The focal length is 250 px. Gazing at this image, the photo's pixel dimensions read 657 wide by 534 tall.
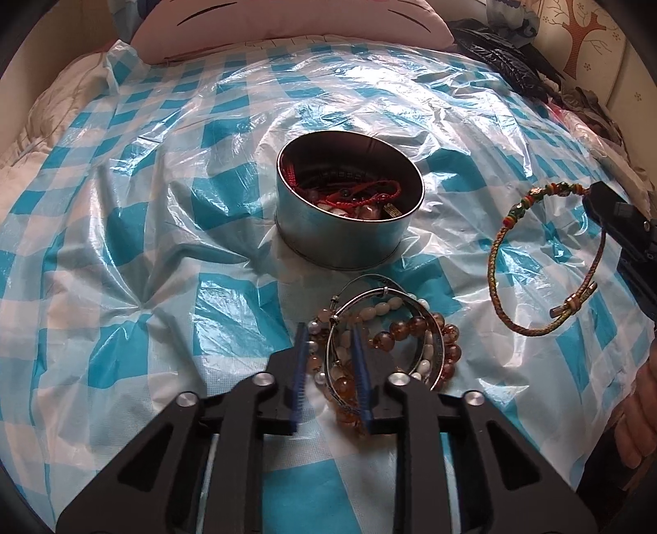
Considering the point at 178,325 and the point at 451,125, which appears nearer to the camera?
the point at 178,325

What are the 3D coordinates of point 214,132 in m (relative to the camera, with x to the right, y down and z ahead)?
(-0.120, -0.145, 0.224)

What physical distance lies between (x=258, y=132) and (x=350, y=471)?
269mm

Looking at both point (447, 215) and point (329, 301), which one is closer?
point (329, 301)

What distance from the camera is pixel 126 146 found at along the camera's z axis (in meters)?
0.208

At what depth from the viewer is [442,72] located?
0.449 metres

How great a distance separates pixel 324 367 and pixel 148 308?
13.5 cm

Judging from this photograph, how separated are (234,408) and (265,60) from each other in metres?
0.681

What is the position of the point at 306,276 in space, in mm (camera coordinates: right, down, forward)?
(-12, 5, 158)

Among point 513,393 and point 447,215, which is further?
point 447,215

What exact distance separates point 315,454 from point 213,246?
0.142 metres

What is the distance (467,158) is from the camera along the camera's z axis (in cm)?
22.3

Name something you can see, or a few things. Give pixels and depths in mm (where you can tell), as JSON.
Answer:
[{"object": "braided bracelet", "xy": [499, 247]}, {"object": "tin", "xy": [349, 197], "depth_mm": 186}]

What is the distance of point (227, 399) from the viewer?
6.5cm

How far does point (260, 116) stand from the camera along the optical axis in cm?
23.6

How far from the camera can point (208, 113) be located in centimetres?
27.6

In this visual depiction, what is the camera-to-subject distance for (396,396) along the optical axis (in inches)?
2.77

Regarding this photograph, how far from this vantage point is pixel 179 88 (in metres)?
0.369
